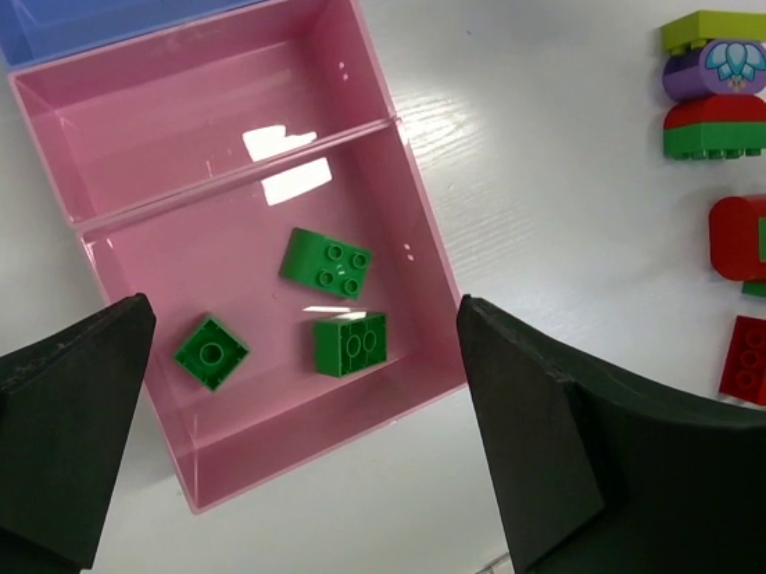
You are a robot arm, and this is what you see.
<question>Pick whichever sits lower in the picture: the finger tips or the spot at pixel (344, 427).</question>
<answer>the spot at pixel (344, 427)</answer>
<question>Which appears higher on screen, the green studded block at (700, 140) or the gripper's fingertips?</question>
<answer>the green studded block at (700, 140)</answer>
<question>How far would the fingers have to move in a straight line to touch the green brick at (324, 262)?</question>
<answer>174 millimeters</answer>
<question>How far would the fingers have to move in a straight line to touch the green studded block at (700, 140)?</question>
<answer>361 millimeters</answer>
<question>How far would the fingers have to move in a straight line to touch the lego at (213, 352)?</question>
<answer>179 millimeters</answer>
